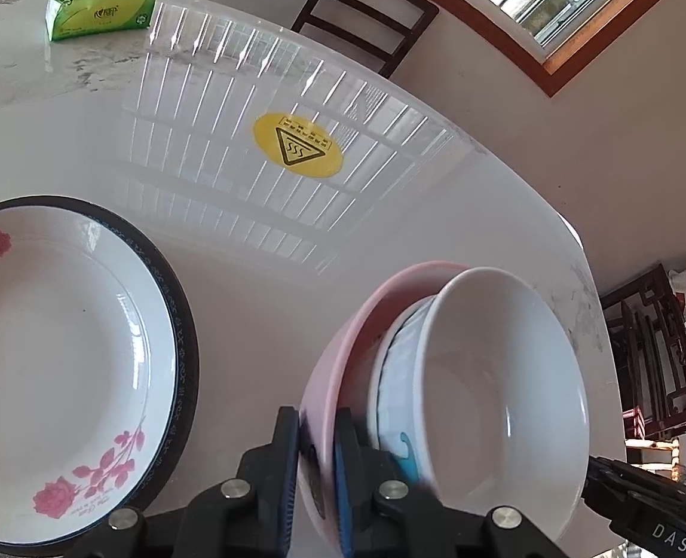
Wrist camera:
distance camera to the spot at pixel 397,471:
8.7 centimeters
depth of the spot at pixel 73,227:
16.2 centimeters
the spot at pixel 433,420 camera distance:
15.2 centimeters
